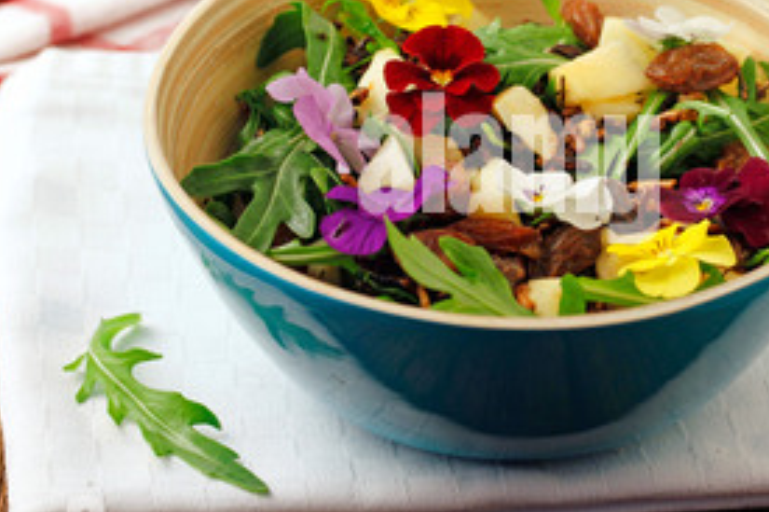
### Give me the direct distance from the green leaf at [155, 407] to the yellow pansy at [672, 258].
150 mm.

